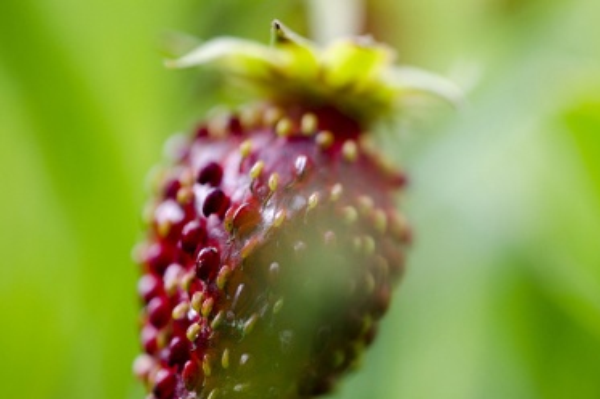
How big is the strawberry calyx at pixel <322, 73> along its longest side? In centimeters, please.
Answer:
1.2 cm
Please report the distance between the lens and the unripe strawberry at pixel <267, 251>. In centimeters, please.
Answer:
6.6 cm
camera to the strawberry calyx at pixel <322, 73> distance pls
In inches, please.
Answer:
2.9 in
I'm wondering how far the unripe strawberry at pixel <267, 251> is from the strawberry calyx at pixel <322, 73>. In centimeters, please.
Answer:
1.0 cm
